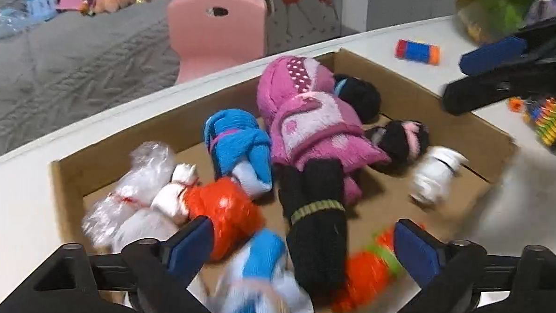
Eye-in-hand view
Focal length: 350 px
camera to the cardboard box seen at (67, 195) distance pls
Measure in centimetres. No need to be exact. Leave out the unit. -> 22
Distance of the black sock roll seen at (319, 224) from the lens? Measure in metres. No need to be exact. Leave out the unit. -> 0.19
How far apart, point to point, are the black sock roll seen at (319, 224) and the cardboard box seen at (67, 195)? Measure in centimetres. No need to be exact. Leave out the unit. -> 19
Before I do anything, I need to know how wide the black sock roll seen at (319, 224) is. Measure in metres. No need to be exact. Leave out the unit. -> 0.04
